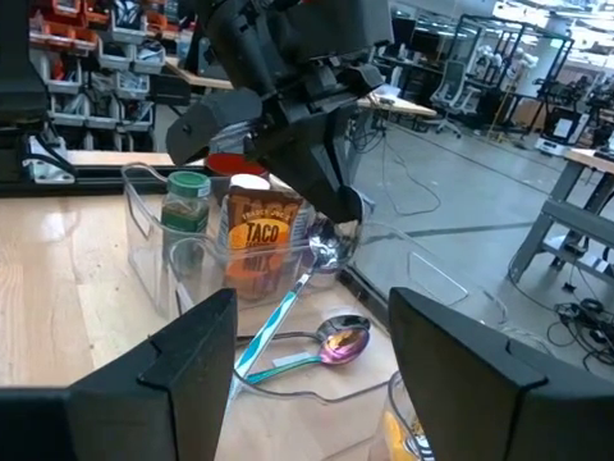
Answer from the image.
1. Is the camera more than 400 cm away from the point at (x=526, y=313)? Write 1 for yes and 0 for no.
0
